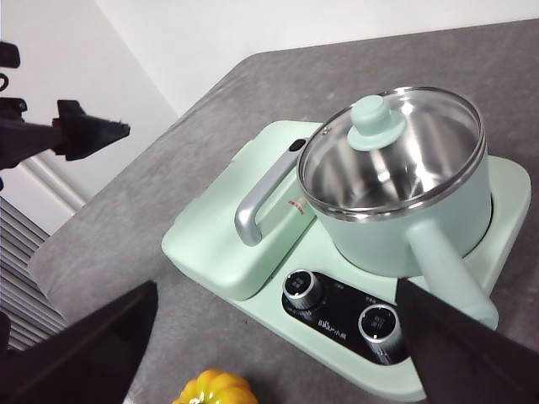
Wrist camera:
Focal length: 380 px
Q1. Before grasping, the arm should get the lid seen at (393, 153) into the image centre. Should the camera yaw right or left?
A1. right

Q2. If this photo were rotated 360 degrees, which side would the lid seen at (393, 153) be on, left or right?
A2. right

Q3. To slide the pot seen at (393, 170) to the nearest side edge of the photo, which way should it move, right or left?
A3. right

